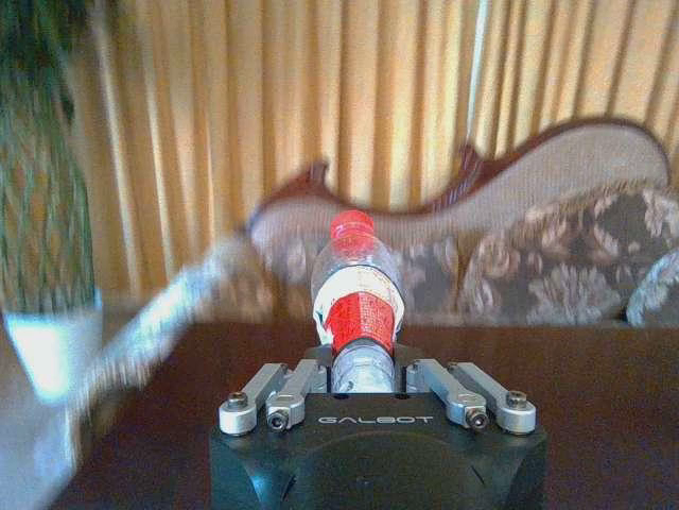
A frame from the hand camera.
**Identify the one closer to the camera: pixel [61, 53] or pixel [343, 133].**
Pixel [61, 53].

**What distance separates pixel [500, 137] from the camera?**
Around 2.09 m.

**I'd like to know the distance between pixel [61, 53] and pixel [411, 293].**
Around 1.35 m.

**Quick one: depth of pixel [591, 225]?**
Around 1.38 m.

